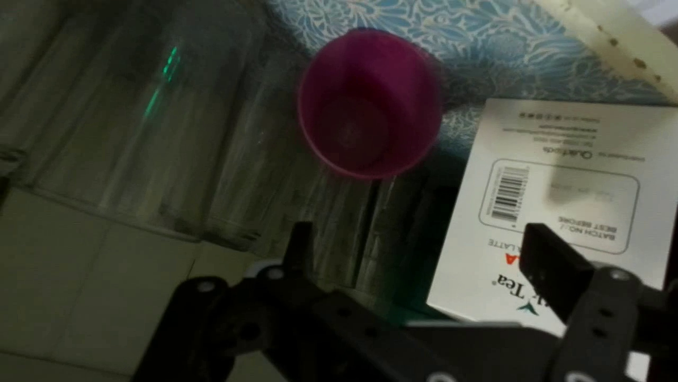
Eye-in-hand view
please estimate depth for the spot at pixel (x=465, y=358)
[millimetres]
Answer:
84 millimetres or so.
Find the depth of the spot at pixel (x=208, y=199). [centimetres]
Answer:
The depth is 22.4 centimetres.
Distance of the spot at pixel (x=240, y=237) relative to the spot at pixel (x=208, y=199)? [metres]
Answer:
It's about 0.055 metres.
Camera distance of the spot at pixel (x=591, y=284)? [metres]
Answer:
0.111 metres or so.
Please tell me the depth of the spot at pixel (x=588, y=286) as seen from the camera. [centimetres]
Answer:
Close to 11.0 centimetres.
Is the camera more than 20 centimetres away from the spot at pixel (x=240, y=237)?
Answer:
yes
